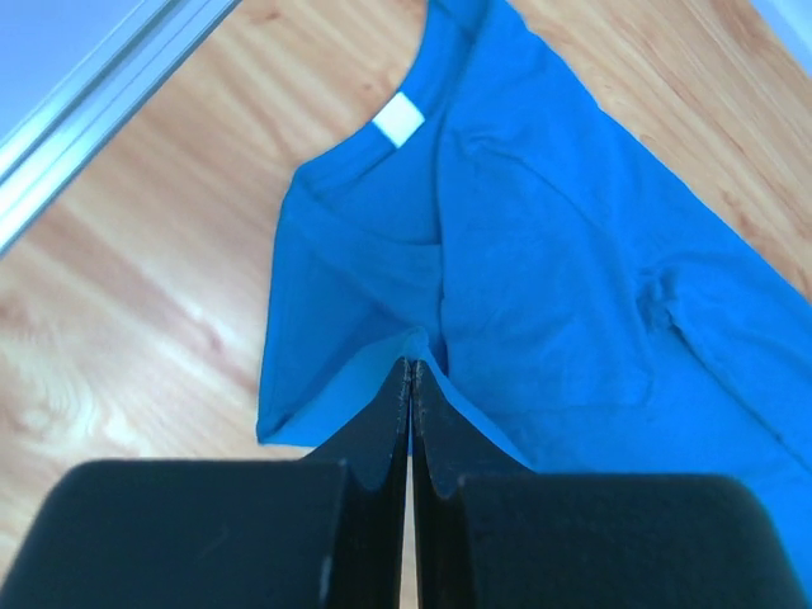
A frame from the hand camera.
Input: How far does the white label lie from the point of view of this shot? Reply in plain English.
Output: The camera is separated from the white label by 31.2 centimeters.
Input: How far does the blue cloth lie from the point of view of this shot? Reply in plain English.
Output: The camera is separated from the blue cloth by 33.4 centimeters.
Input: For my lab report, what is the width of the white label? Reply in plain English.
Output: The white label has a width of 2.8 centimeters.
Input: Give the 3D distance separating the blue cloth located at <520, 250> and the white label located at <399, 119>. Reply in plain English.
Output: Measured point to point, the blue cloth located at <520, 250> and the white label located at <399, 119> are 11.6 centimeters apart.
